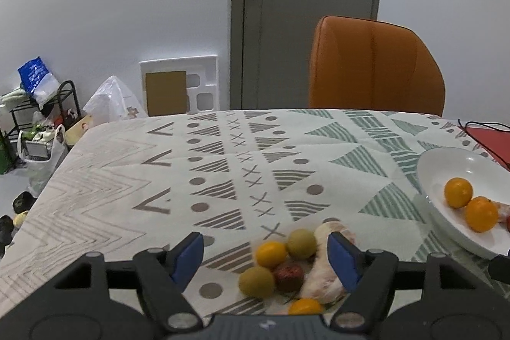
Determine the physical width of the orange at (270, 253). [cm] 2.7 cm
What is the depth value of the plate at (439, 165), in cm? 33.2 cm
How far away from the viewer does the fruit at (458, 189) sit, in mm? 281 mm
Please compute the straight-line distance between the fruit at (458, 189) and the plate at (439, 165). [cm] 5.9 cm
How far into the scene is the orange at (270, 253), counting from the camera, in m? 0.225 m
